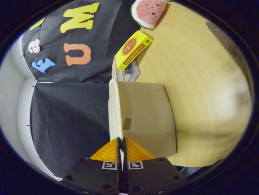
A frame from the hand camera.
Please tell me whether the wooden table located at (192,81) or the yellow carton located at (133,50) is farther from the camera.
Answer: The yellow carton
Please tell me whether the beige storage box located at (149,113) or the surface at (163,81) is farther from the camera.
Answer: The surface at (163,81)
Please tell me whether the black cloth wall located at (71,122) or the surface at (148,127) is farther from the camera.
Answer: The black cloth wall located at (71,122)
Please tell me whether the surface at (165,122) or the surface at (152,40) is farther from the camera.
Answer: The surface at (152,40)
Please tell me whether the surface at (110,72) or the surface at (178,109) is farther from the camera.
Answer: The surface at (110,72)
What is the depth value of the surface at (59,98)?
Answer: About 862 millimetres
